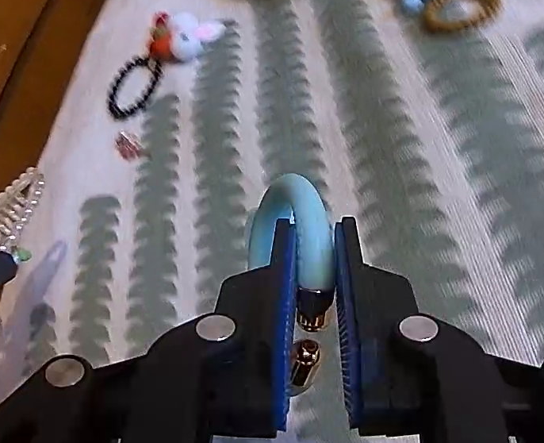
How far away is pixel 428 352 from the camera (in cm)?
7.4

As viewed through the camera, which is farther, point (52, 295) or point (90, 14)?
point (90, 14)

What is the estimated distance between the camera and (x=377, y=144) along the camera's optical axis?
0.278 m

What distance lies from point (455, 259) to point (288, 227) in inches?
5.31

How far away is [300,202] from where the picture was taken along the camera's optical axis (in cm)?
12.6

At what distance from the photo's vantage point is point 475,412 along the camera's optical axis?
60 millimetres

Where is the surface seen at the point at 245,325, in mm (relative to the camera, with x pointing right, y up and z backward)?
(-5, -19, -88)

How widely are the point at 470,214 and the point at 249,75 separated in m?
0.233

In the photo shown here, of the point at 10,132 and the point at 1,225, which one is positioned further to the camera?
the point at 10,132

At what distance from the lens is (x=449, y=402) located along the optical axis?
2.49 inches

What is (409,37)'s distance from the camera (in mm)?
295

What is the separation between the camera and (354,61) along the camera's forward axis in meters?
0.322

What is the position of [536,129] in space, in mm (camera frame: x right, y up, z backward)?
(137, 43, -226)

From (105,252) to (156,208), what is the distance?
5.7 cm

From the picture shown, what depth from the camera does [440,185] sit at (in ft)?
0.790

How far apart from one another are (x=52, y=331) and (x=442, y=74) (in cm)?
34.9

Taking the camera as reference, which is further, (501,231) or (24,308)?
(24,308)
